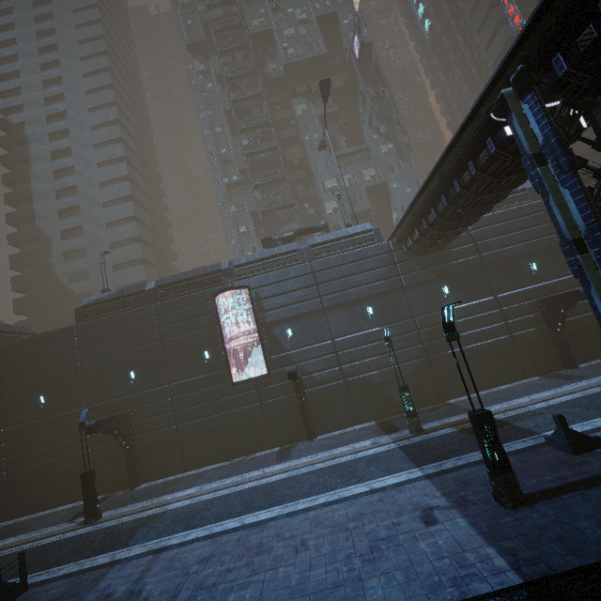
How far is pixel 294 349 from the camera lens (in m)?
21.7

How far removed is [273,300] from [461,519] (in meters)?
16.3

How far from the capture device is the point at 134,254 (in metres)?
38.2

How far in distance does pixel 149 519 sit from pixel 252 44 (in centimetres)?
5347

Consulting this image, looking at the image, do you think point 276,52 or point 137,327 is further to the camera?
point 276,52

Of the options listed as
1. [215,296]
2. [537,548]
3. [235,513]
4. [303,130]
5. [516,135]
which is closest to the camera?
[537,548]

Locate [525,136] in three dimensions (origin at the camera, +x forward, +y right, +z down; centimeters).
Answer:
(970, 726, -529)

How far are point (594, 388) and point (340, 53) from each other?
160 ft

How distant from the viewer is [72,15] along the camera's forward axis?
45531mm

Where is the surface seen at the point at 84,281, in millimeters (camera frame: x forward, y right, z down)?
(37906, -27186, -2428)

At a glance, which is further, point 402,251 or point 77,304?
point 77,304

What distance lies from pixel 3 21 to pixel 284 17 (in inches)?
1721

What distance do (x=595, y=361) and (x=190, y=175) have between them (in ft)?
263

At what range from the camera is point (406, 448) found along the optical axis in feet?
46.3

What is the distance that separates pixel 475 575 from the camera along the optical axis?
633 centimetres

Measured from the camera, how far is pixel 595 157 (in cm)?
3681

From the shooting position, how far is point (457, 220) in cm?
1639

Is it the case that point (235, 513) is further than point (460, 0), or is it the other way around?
point (460, 0)

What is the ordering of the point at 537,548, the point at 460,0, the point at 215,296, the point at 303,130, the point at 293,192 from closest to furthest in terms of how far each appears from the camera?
the point at 537,548 → the point at 215,296 → the point at 293,192 → the point at 303,130 → the point at 460,0

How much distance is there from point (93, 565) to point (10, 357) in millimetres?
18275

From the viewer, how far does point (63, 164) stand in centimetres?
4094

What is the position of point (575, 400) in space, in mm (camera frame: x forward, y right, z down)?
(14367, 13133, 4782)

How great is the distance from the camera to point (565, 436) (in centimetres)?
987
